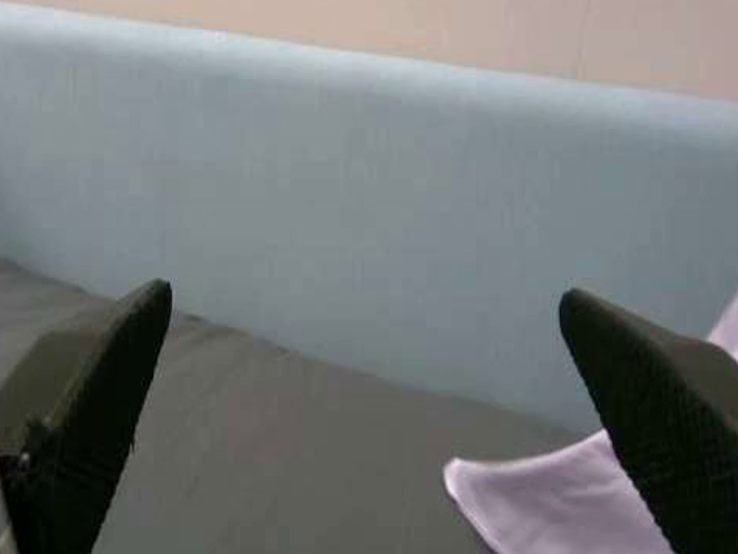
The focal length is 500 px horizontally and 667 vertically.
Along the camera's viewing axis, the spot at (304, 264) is 82.5 cm out.
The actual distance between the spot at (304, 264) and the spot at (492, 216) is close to 29.8 cm.
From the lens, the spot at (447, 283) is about 79.0 cm away.
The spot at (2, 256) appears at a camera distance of 95.0 cm.
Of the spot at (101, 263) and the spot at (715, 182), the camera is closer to the spot at (715, 182).
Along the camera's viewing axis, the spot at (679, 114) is 68.9 cm out.
